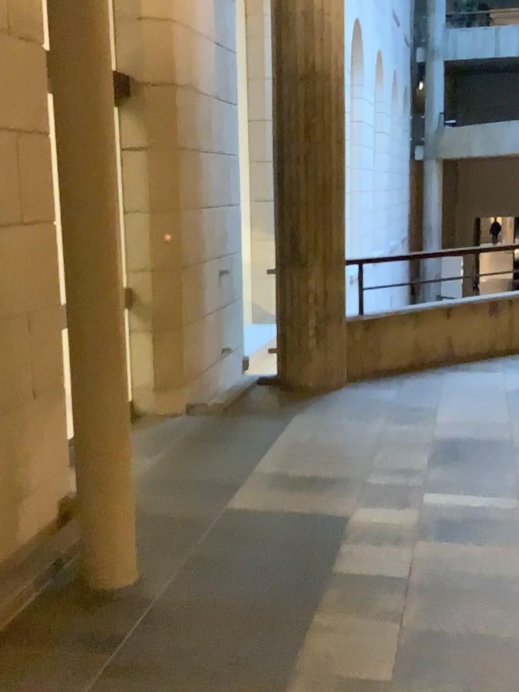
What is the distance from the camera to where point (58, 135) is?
3.39 meters

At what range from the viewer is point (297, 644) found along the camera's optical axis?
3120 mm

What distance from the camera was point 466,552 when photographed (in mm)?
3847

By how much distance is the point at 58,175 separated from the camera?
11.2 feet

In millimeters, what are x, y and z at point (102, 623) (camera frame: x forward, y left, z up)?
(3310, 547, -965)

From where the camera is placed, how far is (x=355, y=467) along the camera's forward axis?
498cm

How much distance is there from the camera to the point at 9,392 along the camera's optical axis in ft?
12.9

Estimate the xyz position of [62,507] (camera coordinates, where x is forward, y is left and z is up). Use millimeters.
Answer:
(4318, 896, -736)

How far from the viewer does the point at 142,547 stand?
13.0 feet

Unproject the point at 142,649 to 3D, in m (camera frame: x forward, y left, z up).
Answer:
(3.11, 0.38, -0.99)

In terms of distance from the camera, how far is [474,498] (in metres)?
4.46

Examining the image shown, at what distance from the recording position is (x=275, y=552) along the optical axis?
3.91 m
